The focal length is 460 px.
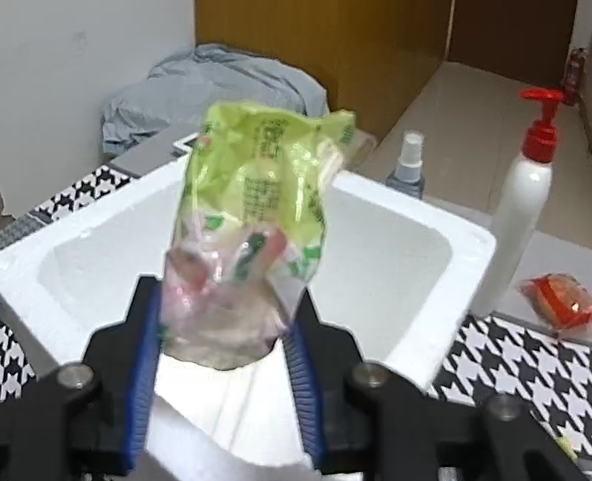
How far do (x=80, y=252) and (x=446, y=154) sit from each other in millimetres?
2270

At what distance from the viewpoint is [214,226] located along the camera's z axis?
0.110 m

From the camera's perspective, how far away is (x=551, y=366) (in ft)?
1.122

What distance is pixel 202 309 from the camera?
104mm

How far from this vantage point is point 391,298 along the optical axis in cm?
25.0

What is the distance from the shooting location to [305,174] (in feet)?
0.397

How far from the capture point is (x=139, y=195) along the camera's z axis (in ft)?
0.723

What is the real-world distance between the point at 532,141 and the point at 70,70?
4.069 ft

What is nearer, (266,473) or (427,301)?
(266,473)

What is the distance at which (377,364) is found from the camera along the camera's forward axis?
0.089 metres

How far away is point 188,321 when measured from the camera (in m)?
0.104

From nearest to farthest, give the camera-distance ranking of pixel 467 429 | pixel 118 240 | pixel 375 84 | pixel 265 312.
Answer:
1. pixel 467 429
2. pixel 265 312
3. pixel 118 240
4. pixel 375 84

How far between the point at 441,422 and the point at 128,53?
148.8 centimetres

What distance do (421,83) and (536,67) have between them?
1288mm

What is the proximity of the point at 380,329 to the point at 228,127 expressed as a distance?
0.598 ft

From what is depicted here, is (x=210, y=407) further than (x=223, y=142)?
Yes

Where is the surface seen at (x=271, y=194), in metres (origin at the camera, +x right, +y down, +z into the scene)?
(-0.006, -0.012, 0.115)

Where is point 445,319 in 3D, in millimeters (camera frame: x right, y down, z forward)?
(59, 32, 171)

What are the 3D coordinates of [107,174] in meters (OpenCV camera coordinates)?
(-0.234, -0.079, 0.526)

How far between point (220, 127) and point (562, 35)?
387.1 cm

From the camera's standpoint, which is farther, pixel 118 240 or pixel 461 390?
pixel 461 390

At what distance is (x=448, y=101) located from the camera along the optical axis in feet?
9.191

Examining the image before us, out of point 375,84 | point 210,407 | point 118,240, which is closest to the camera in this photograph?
point 118,240
